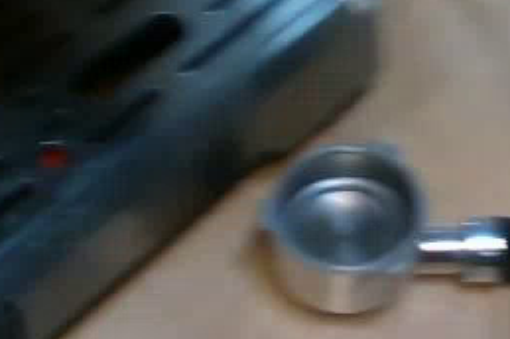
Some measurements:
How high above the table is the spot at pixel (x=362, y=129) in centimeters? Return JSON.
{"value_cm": 0.0}

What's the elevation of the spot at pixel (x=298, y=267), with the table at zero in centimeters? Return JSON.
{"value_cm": 3.4}

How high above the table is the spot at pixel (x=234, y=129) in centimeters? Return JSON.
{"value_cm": 4.7}

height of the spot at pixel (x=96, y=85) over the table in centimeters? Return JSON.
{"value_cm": 5.1}

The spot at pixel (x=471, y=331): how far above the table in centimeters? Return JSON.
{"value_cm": 0.0}

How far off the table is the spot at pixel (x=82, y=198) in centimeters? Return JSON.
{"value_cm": 5.6}

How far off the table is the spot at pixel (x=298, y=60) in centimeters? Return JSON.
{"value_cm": 5.4}

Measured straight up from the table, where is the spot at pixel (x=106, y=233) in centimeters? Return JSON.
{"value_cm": 4.8}

